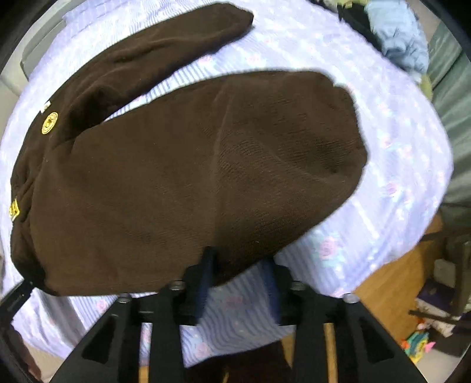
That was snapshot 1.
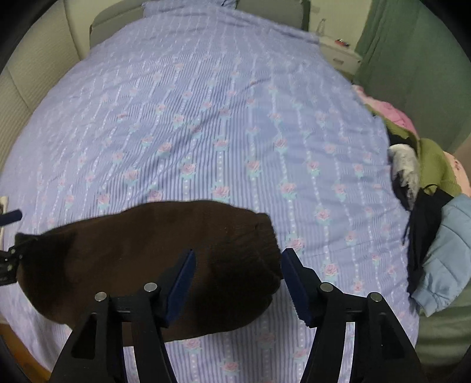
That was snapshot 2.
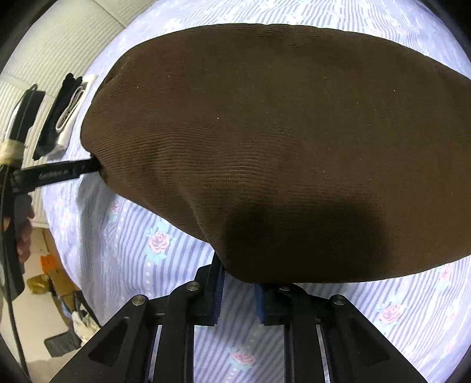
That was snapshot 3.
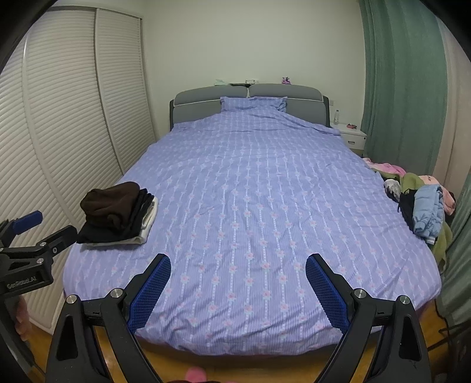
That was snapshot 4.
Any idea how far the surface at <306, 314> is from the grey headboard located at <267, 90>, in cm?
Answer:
207.2
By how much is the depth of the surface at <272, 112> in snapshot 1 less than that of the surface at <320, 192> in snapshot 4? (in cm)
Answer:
64.6
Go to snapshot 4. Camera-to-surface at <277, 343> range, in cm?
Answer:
37.5
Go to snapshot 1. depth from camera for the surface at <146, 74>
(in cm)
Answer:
17.3
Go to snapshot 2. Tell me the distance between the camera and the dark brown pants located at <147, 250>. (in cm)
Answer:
21.1
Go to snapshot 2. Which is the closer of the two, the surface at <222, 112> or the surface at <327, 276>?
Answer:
surface at <327, 276>
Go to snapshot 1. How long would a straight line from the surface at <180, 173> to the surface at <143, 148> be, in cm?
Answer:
4.5
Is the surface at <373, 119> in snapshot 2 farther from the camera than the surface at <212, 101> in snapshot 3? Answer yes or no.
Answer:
yes
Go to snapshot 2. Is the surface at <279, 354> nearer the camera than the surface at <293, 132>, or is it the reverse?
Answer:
surface at <279, 354>
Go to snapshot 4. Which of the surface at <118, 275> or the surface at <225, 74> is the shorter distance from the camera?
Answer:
surface at <118, 275>
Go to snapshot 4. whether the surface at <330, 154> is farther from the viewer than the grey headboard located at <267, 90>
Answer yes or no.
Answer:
no
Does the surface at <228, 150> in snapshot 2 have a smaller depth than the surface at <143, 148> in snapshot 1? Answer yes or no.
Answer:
no
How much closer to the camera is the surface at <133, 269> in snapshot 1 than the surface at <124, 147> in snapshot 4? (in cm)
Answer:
156.3
